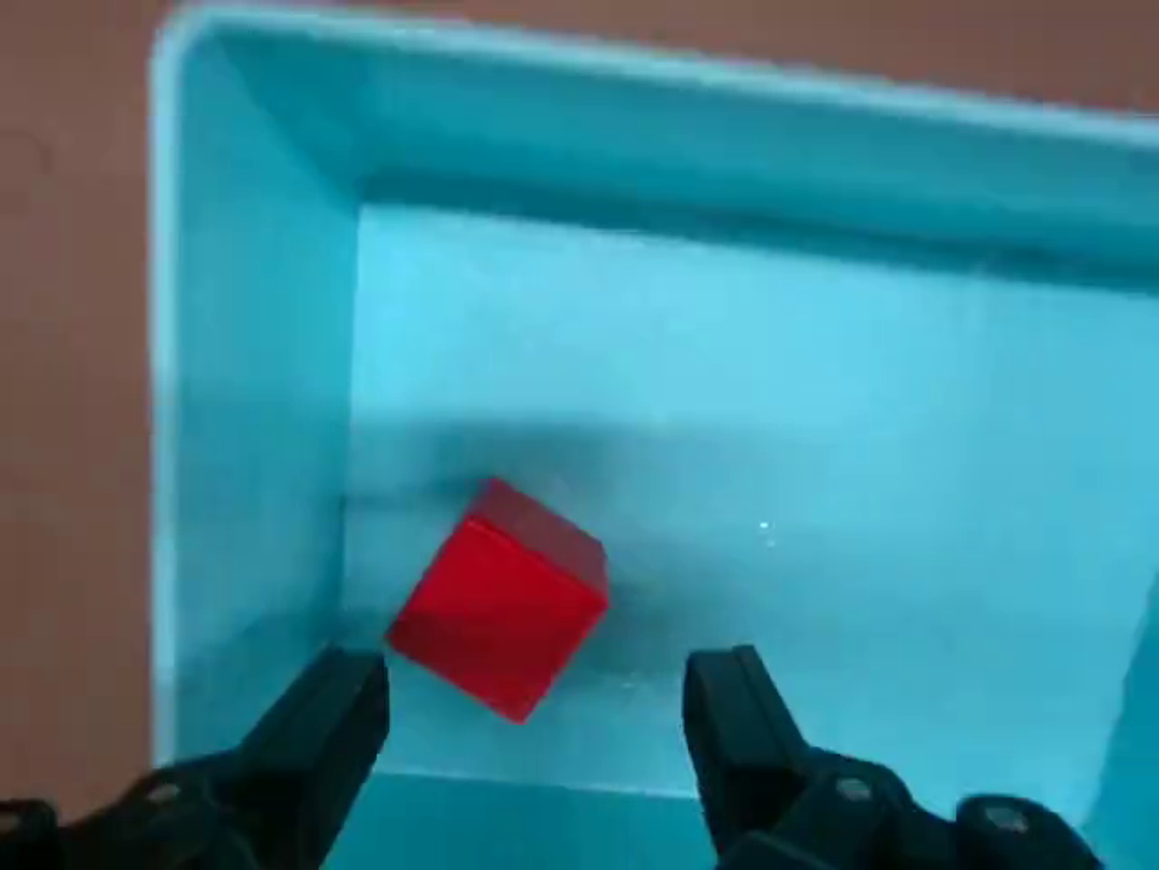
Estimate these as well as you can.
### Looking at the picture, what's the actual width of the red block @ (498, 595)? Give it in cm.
Best guess: 4.8cm.

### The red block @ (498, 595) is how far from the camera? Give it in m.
Close to 0.198m.

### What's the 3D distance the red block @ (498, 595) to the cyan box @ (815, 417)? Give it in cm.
It's about 12.5cm.

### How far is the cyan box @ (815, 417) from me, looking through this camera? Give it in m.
Roughly 0.243m from the viewpoint.

